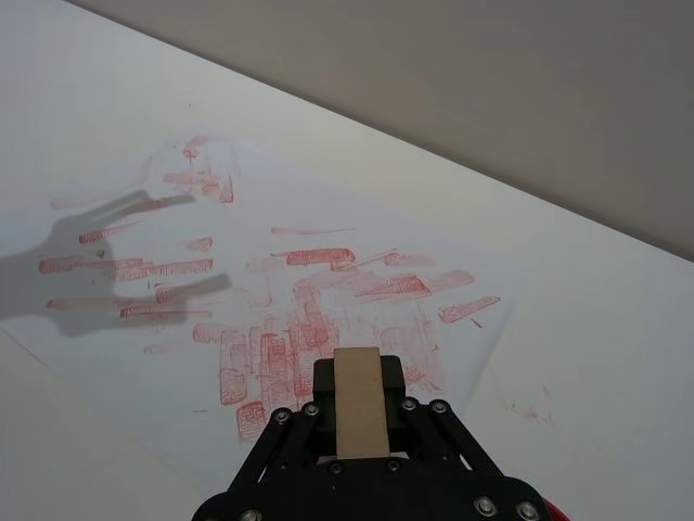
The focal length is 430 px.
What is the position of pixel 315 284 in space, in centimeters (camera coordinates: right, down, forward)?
(-2.0, 1.4, 24.4)

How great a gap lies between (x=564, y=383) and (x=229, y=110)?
340 millimetres

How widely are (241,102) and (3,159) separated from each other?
0.190 m

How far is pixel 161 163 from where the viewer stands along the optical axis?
318 millimetres

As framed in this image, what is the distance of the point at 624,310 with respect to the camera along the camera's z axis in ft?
0.807

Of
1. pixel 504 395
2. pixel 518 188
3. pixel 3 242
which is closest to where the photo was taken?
pixel 504 395

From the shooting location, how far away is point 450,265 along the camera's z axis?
0.263 m

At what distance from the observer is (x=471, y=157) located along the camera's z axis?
0.352m

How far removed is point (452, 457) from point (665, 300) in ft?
0.694

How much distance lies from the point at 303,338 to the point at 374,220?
0.342 feet

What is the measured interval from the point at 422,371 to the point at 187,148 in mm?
251

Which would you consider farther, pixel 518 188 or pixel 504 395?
pixel 518 188

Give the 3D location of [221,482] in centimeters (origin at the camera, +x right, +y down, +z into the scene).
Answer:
(-5.1, 8.8, 16.8)

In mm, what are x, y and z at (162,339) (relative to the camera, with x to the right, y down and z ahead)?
(-94, 40, 213)

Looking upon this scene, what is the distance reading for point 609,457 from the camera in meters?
0.187

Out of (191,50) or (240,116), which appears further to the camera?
(191,50)

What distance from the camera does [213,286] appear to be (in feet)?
0.784

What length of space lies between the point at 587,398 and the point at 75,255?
0.289 metres

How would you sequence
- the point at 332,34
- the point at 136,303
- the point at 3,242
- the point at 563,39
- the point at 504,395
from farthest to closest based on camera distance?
the point at 332,34 > the point at 563,39 > the point at 3,242 > the point at 136,303 > the point at 504,395

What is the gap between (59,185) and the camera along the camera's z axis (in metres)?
0.293

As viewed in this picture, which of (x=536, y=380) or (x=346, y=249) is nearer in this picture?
(x=536, y=380)

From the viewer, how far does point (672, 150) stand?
0.894 feet

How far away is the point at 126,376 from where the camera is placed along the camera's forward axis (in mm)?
198
